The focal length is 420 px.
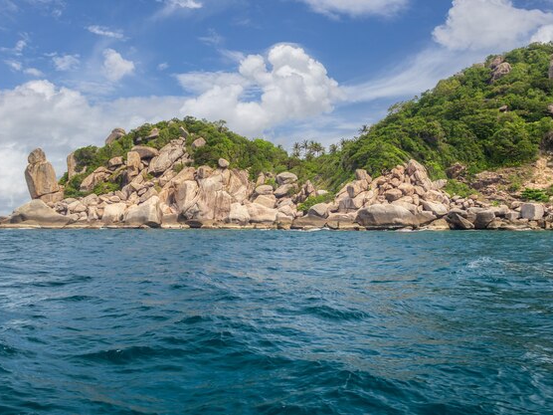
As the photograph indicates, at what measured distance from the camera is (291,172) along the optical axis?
7865cm

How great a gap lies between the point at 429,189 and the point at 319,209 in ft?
49.8

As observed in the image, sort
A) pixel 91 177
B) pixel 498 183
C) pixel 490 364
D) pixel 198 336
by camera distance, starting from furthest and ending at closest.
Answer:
pixel 91 177
pixel 498 183
pixel 198 336
pixel 490 364

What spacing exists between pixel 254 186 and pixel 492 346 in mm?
68374

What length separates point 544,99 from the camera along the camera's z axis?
68999 millimetres

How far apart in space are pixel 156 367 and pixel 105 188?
231ft

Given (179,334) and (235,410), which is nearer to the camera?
(235,410)

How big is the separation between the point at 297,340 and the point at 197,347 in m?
1.80

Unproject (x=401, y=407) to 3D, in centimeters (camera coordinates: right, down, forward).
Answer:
(152, 243, 503)

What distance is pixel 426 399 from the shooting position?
5.23m

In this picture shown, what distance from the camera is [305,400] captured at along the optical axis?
5.20 meters

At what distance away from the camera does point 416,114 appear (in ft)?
258

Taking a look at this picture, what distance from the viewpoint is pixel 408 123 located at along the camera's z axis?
232 feet

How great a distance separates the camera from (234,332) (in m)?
8.00

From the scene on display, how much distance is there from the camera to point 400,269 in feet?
53.9

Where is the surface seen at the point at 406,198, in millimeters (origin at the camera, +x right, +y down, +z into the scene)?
(15956, -1099, 50862)

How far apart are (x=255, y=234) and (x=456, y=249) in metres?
23.2

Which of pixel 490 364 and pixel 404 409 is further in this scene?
pixel 490 364

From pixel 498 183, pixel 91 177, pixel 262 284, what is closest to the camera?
pixel 262 284

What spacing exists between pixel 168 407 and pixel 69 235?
39.6 metres

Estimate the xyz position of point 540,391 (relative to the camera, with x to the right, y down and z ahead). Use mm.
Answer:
(3442, 2398, 5364)

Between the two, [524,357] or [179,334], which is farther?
[179,334]

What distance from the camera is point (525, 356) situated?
6.53 meters
